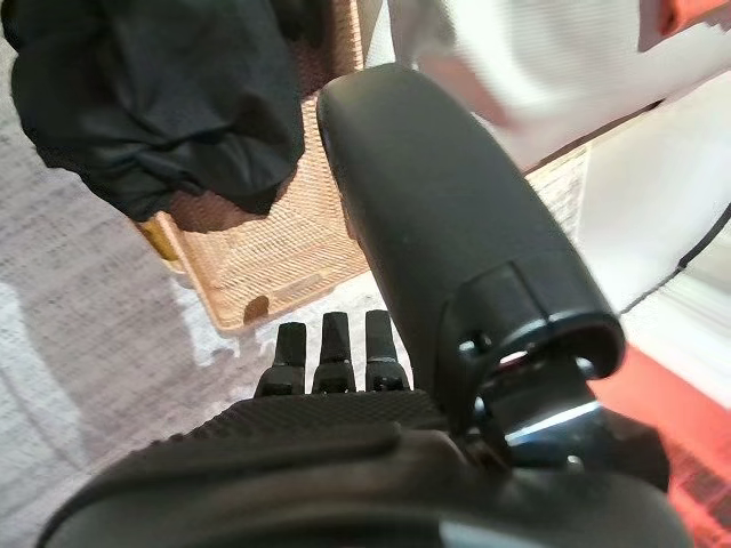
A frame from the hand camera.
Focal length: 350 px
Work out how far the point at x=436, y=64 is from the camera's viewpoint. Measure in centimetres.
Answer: It's 34.9 centimetres away.
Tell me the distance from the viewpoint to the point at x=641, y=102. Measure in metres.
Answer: The point at x=641, y=102 sits about 0.394 metres away.
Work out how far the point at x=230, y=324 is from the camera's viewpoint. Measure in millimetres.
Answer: 506 millimetres, roughly.
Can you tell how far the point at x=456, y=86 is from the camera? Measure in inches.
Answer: About 14.1 inches.
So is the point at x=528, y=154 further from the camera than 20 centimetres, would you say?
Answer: Yes.
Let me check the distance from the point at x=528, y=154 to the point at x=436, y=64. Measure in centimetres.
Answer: About 16.1 centimetres, straight-line.
